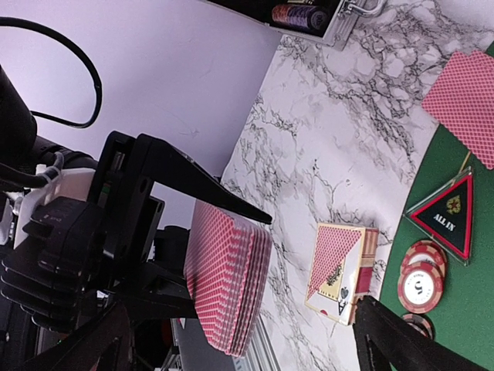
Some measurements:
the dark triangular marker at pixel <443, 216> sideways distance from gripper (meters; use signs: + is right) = 0.149
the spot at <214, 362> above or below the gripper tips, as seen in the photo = below
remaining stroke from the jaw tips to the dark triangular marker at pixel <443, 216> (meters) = 0.068
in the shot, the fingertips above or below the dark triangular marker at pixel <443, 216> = below
